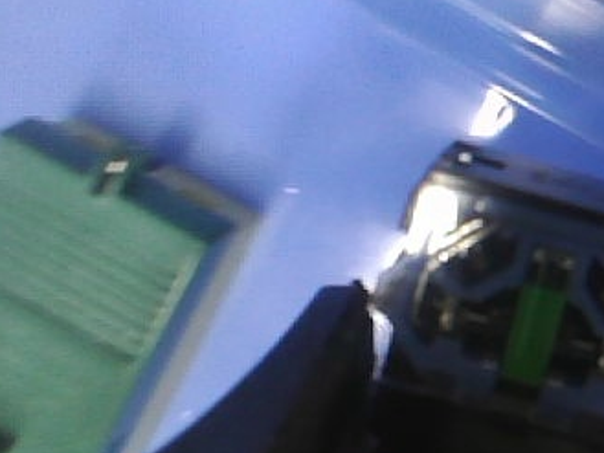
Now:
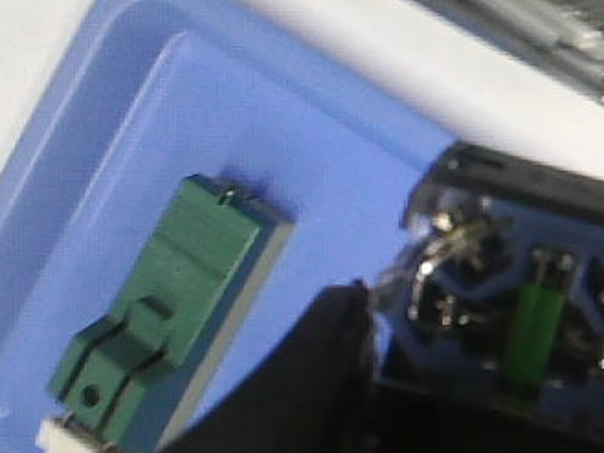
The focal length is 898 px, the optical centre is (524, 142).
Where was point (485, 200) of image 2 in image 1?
moved
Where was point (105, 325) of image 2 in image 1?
out of view
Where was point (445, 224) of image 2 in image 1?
moved
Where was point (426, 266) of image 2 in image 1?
moved
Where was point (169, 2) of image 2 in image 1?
out of view
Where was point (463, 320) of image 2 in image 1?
moved
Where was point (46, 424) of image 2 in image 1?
out of view
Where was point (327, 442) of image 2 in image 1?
on the gripper
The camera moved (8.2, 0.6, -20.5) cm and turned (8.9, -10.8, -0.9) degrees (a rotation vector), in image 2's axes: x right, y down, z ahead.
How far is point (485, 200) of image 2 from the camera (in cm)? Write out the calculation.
Match in image 1: it moved, so can't triangulate
Depth ~ 10.7 cm
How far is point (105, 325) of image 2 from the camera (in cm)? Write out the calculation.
Match in image 1: out of view, so can't triangulate
Depth ~ 37.9 cm
